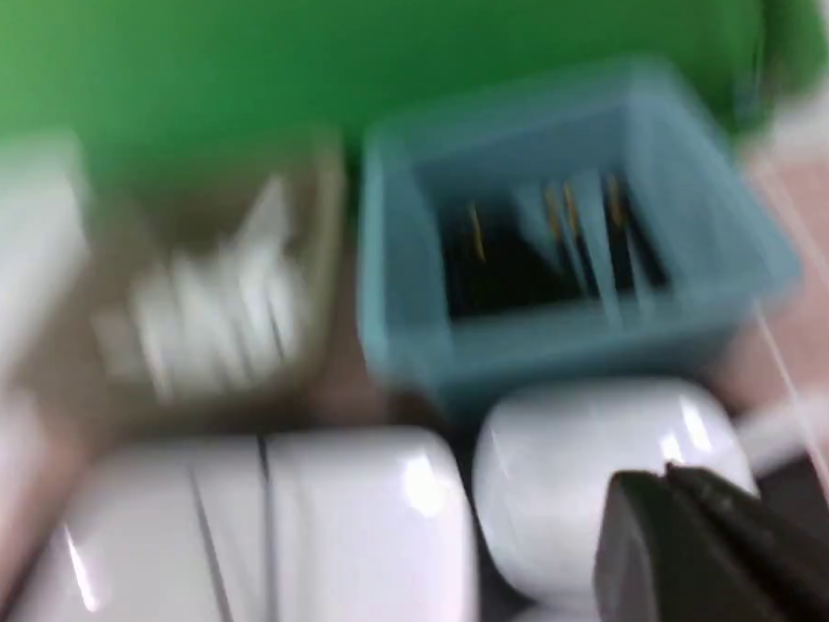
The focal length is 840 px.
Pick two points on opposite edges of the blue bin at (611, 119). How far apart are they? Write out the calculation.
Real size ≈ 19.5 cm
Opposite edges: (360, 280), (754, 197)
Apparent size = √((754 − 360)² + (280 − 197)²) = 403 px
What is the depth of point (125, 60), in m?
0.639
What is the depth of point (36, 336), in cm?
57.0
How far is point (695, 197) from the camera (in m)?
0.448
